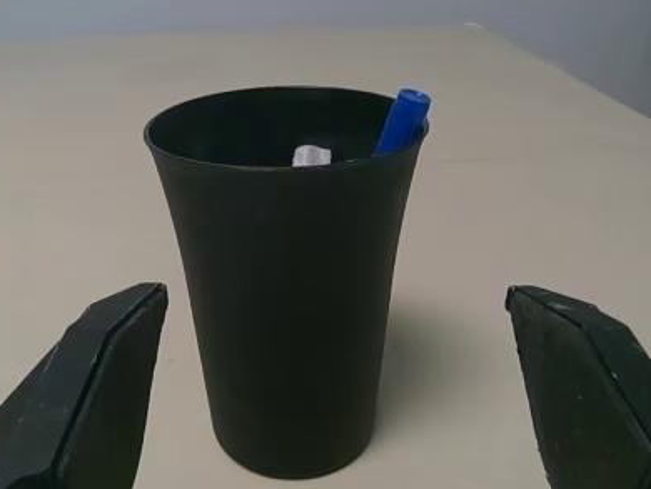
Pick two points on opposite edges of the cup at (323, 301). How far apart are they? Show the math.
True size ≈ 13.1 cm
Opposite edges: (273, 88), (360, 453)
Apparent size = √((360 - 273)² + (453 - 88)²) = 375 px
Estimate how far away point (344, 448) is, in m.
0.221
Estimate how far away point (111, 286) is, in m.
0.341
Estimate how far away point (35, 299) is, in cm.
33.2
